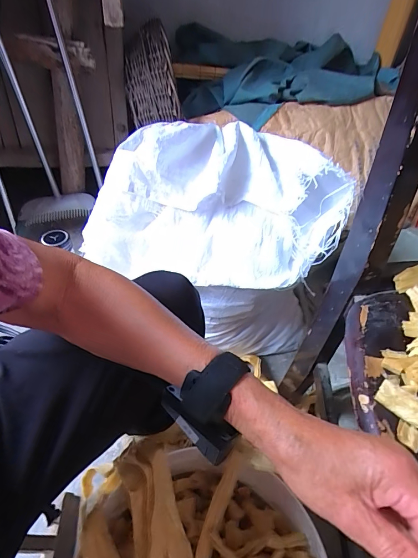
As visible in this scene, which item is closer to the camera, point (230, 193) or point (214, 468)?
point (214, 468)

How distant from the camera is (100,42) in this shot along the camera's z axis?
0.848m

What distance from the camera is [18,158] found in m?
0.978

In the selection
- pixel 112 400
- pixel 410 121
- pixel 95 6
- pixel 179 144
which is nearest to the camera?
pixel 410 121

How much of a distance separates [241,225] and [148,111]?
0.503 m

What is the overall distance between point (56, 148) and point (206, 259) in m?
0.682

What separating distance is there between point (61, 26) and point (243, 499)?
3.132ft

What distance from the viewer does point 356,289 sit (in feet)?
1.346

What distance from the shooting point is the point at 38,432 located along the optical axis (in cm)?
29.5

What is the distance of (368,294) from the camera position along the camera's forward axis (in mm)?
406

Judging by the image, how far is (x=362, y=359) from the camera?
335 millimetres

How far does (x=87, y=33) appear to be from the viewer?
2.757 feet

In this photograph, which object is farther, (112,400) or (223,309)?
(223,309)

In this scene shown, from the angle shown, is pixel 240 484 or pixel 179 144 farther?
pixel 179 144

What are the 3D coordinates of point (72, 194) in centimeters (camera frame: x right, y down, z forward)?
(-40.2, -24.7, 99.7)

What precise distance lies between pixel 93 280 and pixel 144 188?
26.9cm

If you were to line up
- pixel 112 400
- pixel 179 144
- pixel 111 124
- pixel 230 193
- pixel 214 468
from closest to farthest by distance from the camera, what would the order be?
pixel 112 400 < pixel 214 468 < pixel 179 144 < pixel 230 193 < pixel 111 124

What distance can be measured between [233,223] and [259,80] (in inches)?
25.59

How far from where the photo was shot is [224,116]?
0.891 m

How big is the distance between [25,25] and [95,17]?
0.575 feet

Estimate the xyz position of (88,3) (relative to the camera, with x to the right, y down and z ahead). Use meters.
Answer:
(-0.281, -0.645, 0.793)

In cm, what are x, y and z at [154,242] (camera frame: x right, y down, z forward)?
(-8.8, -6.0, 54.9)

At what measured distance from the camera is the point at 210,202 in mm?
550
